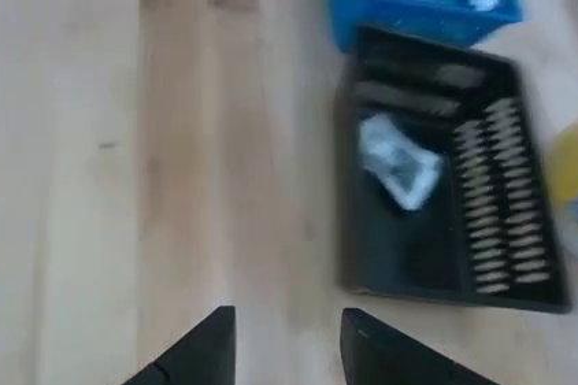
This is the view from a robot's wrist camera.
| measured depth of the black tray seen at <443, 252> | 267mm. |
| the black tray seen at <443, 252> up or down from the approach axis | Down. |
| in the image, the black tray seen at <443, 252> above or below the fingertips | Above. |
